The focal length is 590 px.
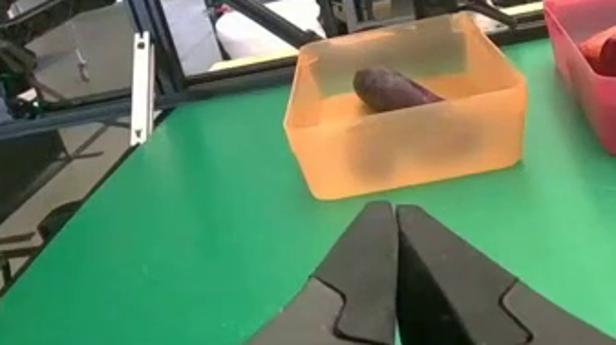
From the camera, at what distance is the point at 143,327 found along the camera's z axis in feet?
1.270

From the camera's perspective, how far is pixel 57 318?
418 millimetres

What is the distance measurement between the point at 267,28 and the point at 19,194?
2.702m

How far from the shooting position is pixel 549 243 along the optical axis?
36.2 cm

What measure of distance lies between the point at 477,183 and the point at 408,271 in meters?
0.372

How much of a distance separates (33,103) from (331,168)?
0.580 metres

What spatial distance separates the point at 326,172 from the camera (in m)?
0.454

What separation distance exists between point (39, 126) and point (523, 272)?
0.723 metres

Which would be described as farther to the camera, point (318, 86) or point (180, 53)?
point (180, 53)

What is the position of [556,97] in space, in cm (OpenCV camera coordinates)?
(23.5, -7.1, 54.4)

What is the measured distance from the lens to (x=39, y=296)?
1.467ft

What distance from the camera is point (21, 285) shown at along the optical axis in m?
0.466

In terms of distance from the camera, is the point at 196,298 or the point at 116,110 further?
the point at 116,110

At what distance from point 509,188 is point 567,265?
9.6 centimetres

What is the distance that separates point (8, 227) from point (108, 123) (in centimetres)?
228.4

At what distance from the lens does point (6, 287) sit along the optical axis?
18.58 inches

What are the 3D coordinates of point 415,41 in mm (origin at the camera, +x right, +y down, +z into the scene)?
(119, -146, 641)

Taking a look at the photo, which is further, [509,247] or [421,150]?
[421,150]

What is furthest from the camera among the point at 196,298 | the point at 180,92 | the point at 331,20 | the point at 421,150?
the point at 331,20

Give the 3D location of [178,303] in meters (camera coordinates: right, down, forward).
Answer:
(-0.084, 0.085, 0.400)

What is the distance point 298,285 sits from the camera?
386mm

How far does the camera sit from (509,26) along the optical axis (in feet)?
2.352

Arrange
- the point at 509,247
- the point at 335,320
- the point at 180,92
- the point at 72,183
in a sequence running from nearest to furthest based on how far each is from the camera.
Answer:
the point at 335,320 < the point at 509,247 < the point at 180,92 < the point at 72,183
